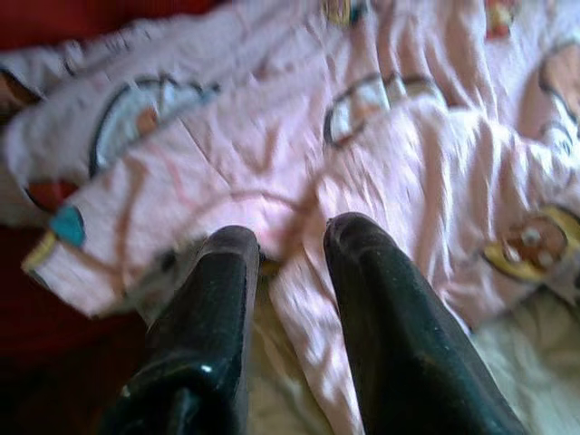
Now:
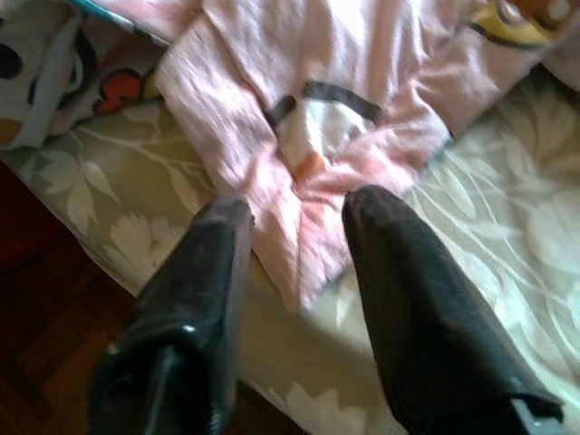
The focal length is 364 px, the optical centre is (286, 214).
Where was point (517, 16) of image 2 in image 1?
[516, 257]
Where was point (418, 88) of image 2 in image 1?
[446, 298]
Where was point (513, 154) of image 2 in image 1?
[519, 346]
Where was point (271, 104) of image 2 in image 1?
hidden
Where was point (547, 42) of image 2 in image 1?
[539, 277]
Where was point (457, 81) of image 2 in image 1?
[474, 298]
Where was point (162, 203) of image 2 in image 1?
[259, 362]
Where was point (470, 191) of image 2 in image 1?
hidden
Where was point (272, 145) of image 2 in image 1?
[341, 335]
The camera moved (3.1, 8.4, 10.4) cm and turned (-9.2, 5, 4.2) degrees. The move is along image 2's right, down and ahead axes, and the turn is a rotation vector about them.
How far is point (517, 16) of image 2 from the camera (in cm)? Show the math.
Match in image 1: (516, 257)
Lens distortion: small
Corrected for the turn = (516, 257) rotated by (9.2, -5, -4.2) degrees = (474, 183)
Disparity in y = 183 - 16 = 167 px
Pixels from centre = 183 - 214 = -31 px
Depth = (focal length * move down - pixels from centre * move ahead) / disparity = (364 * 8.4 - (-31) * 10.4) / 167 = (3057.6 - (-322.4)) / 167 = 3380 / 167 = 20.2 cm
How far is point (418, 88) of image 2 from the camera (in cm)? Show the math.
Match in image 1: (446, 298)
Lens distortion: small
Corrected for the turn = (446, 298) rotated by (9.2, -5, -4.2) degrees = (410, 226)
Disparity in y = 226 - 88 = 138 px
Pixels from centre = 226 - 214 = 12 px
Depth = (focal length * move down - pixels from centre * move ahead) / disparity = (364 * 8.4 - 12 * 10.4) / 138 = (3057.6 - 124.8) / 138 = 2932.8 / 138 = 21.3 cm
